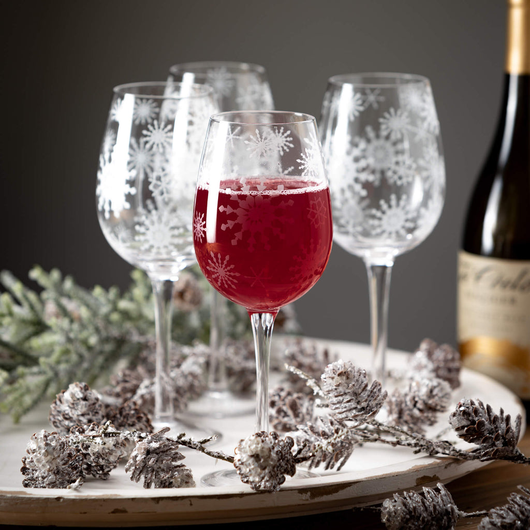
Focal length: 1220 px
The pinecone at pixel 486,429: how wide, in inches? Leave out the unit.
1.2
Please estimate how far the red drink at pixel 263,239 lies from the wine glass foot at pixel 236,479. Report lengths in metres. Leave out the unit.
0.160
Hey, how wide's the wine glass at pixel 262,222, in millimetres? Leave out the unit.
82
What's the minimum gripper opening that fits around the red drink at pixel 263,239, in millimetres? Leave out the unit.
82
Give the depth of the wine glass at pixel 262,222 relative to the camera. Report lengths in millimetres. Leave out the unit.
719
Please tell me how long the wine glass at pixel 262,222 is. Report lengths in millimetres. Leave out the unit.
216
